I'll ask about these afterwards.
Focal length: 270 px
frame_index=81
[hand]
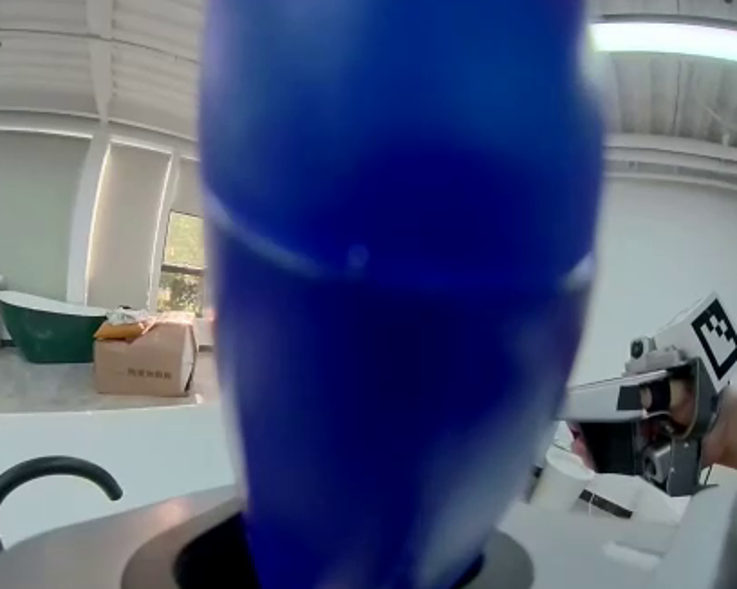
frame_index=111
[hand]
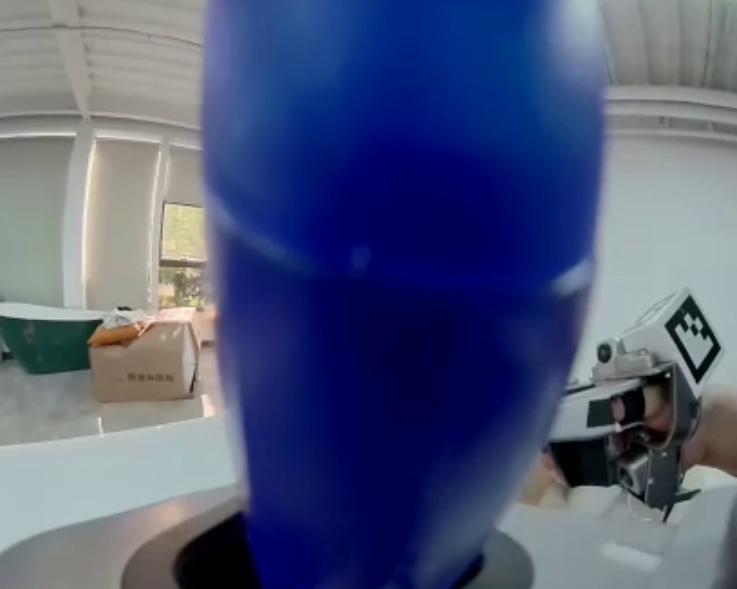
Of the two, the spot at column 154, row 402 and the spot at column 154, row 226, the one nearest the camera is the spot at column 154, row 402.
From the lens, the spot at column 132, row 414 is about 137 centimetres away.
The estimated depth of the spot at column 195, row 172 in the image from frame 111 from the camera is 308 centimetres.
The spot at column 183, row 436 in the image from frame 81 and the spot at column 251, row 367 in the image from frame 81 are 116 centimetres apart.
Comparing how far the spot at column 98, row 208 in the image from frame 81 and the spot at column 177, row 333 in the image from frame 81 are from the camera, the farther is the spot at column 98, row 208 in the image from frame 81.
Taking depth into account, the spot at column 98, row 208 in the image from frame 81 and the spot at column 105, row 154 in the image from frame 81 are 67 centimetres apart.
